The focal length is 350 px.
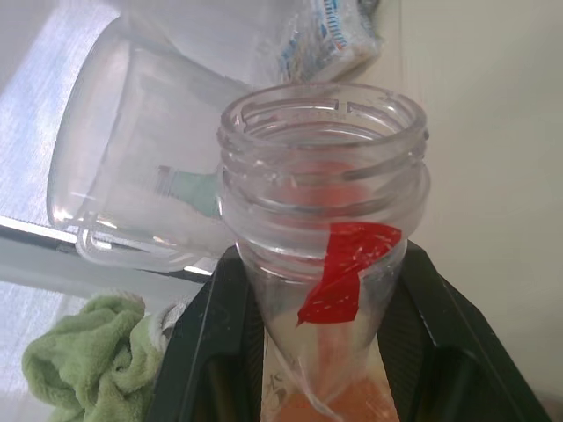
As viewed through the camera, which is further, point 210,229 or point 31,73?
point 31,73

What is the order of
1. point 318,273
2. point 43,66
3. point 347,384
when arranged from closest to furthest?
point 318,273 → point 347,384 → point 43,66

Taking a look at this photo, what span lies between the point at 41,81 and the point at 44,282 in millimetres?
362

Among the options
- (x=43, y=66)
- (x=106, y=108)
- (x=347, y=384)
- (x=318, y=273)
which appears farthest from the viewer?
(x=43, y=66)

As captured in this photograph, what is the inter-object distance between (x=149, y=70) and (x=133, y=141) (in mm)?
60

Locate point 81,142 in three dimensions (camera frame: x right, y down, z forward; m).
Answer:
(-0.139, -0.047, 0.239)

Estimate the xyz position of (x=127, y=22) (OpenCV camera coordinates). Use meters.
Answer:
(-0.123, -0.152, 0.276)

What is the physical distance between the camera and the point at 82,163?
24.2 centimetres

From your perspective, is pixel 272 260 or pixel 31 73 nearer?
pixel 272 260

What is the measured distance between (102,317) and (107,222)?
0.099 metres

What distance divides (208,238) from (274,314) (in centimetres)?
22.5

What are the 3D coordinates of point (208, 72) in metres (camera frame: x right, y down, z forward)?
(-0.064, -0.123, 0.307)

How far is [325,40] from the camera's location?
428 millimetres

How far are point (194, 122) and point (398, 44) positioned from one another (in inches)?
9.84

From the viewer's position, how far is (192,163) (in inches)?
10.26

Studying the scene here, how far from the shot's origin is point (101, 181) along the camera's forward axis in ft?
0.815

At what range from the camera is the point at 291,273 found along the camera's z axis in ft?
0.208

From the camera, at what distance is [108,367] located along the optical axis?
0.276 m

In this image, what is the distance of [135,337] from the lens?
278 millimetres

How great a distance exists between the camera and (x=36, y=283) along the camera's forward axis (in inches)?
23.17

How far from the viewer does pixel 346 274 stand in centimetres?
6.1

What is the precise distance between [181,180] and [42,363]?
179 mm

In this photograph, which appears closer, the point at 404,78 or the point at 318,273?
the point at 318,273
